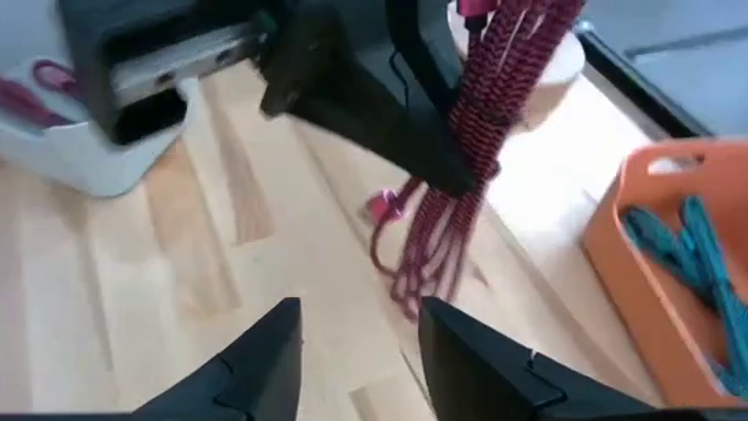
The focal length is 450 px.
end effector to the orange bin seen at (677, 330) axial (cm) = 13.9
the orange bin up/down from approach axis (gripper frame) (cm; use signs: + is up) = -8.8
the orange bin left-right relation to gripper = right
